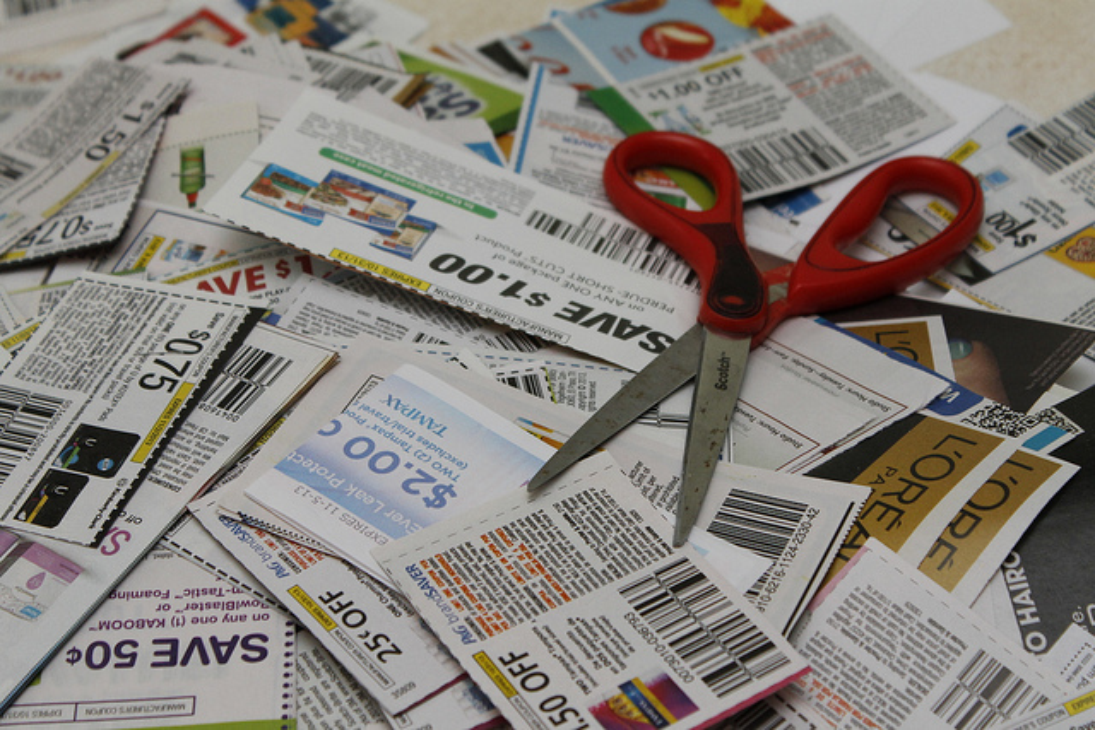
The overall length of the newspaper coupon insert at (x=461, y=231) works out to 0.158 meters.
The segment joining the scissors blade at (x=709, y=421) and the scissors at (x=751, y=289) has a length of 0.052 meters.
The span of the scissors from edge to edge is 0.076 meters.
